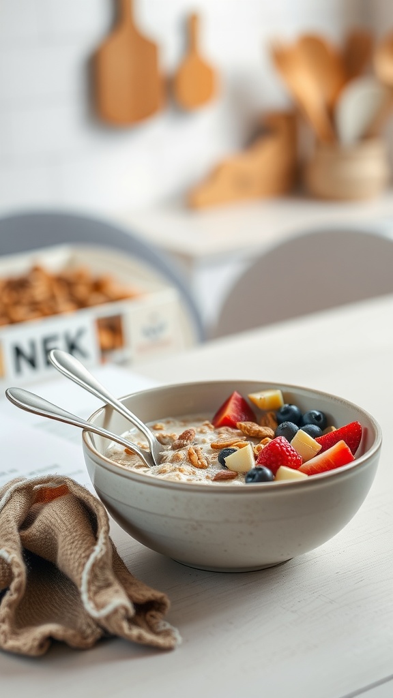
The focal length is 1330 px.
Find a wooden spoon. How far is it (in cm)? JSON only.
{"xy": [303, 89], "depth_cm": 226.5}
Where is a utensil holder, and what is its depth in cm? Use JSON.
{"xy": [347, 170], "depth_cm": 225.7}
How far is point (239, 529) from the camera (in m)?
1.096
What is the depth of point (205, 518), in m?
1.095
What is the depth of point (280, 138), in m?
2.332
